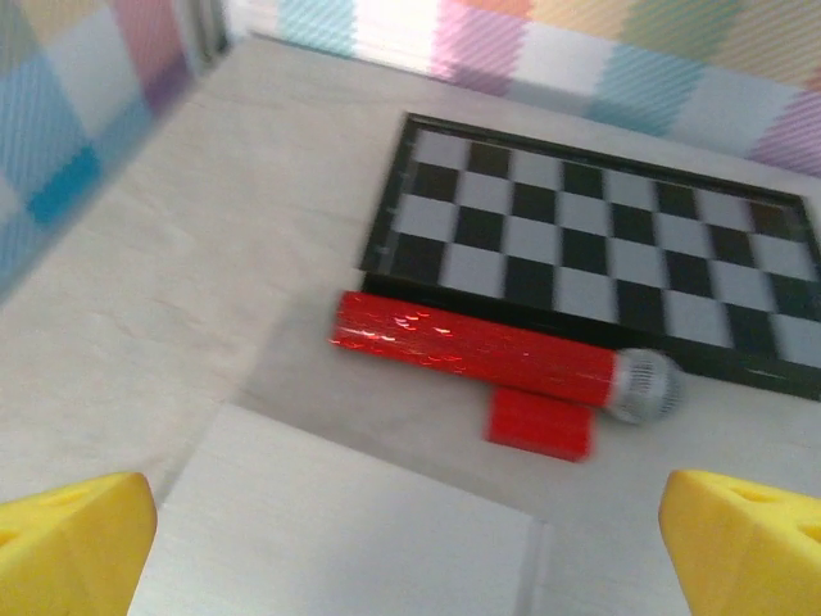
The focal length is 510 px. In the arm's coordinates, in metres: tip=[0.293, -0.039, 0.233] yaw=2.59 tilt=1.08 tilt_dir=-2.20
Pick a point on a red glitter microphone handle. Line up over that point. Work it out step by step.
Red glitter microphone handle: at (434, 339)
Where the gripper would land: (351, 601)
Offset right in the image ≈ 0.044 m
Offset up in the image ≈ 0.147 m
Image right, in the arm's axes = (cos(yaw), sin(yaw)) = (cos(2.59), sin(2.59)) = (-0.852, 0.524)
Image up, in the arm's axes = (-sin(yaw), cos(yaw)) = (-0.524, -0.852)
Move = offset right × image right + offset up × image up = 0.044 × (-0.852, 0.524) + 0.147 × (-0.524, -0.852) = (-0.115, -0.102) m
New position = tip + move = (0.293, -0.039) + (-0.115, -0.102) = (0.178, -0.141) m
Distance to move = √((-0.115)² + (-0.102)²) = 0.154 m
Lined up already (within 0.02 m)? 0.154 ≥ 0.02, so no
